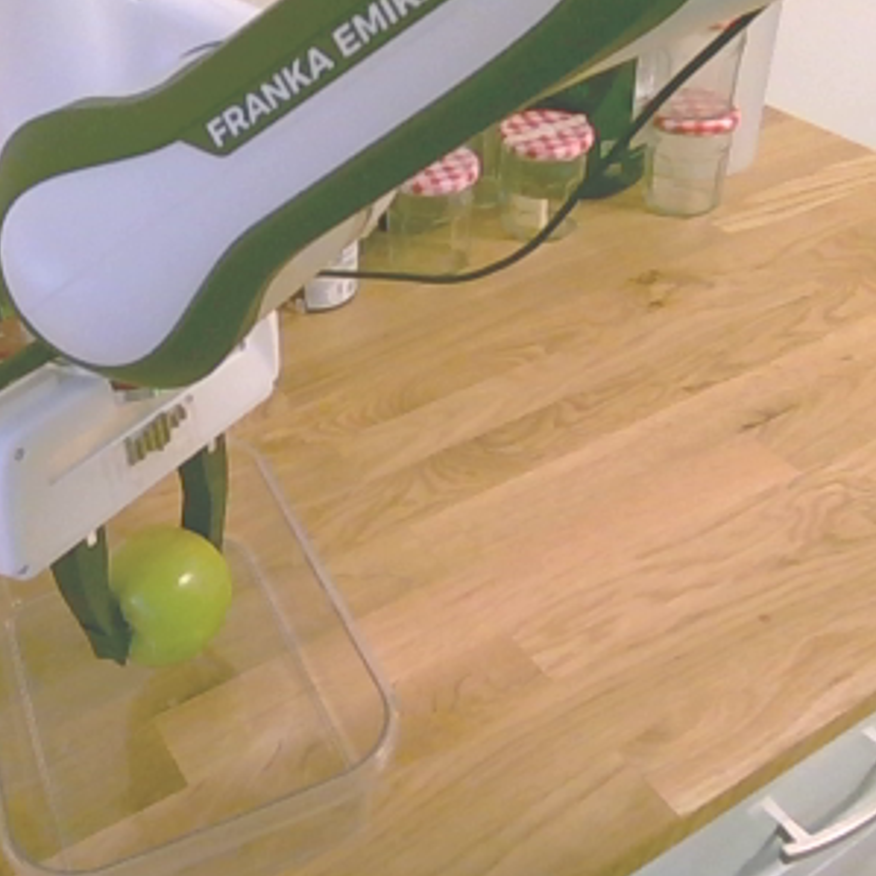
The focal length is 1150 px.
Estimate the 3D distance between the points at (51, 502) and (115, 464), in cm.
4.0
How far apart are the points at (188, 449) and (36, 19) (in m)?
0.229
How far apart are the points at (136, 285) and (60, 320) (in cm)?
3.3
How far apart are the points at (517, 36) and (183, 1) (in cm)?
18.4
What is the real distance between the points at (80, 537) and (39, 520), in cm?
4.0
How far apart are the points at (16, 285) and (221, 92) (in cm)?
10.0
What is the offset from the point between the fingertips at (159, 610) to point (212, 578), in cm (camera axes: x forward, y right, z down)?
1.7, 2.7, -1.5
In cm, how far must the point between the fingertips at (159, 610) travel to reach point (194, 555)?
3.7
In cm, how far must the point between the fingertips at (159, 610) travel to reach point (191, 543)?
4.1
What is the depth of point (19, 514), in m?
0.489
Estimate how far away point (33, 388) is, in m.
0.497
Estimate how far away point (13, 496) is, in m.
0.484
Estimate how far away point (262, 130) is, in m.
0.323
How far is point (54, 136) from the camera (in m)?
0.355
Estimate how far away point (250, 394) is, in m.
0.614
